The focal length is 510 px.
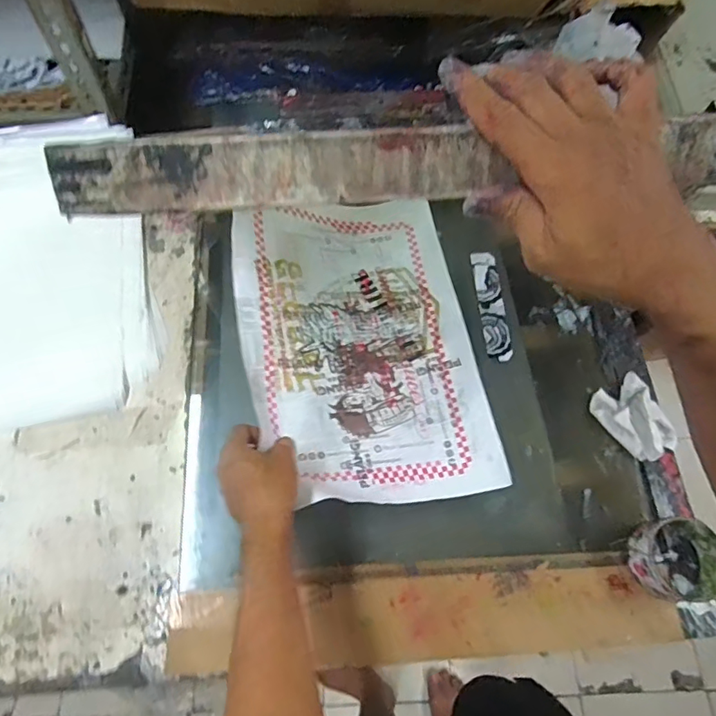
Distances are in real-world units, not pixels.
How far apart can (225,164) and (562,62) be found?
0.188 metres

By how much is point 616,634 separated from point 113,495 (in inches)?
22.14

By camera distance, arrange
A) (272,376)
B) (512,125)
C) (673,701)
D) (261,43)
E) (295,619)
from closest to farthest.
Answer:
(512,125)
(295,619)
(272,376)
(261,43)
(673,701)

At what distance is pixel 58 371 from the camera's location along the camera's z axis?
718mm

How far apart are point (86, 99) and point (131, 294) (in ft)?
0.953

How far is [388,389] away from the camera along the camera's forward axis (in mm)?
619

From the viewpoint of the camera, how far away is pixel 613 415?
60.1 cm

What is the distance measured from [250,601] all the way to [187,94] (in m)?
0.894

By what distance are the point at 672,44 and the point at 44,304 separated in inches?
42.75

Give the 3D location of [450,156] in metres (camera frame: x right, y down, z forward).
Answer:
(0.052, -0.114, 0.288)

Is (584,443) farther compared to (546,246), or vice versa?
(584,443)

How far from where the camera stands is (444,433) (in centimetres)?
60.5

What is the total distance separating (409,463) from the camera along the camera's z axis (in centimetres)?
58.2

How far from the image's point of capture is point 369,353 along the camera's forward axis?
2.087 feet

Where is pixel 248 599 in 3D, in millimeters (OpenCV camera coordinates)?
(-85, 189, 398)

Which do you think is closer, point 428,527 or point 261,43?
point 428,527

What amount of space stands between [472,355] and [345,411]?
179 millimetres

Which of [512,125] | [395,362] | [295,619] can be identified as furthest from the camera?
[395,362]

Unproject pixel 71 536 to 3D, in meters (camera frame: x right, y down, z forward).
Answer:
(-0.314, 0.196, 0.558)

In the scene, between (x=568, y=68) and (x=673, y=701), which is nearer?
(x=568, y=68)

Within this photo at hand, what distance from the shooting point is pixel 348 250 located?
68.8cm

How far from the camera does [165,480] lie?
0.584 metres

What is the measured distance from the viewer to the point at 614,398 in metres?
0.615
